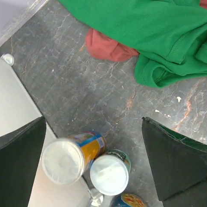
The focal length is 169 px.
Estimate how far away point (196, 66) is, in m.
0.29
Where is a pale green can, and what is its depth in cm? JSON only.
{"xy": [109, 173], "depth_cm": 28.8}
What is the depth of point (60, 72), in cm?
40.4
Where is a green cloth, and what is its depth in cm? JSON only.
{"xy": [160, 30], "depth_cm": 28.9}
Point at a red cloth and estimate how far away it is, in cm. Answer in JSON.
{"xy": [108, 45], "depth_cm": 33.3}
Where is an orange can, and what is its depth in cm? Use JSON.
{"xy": [70, 158], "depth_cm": 23.5}
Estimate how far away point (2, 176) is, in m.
0.08
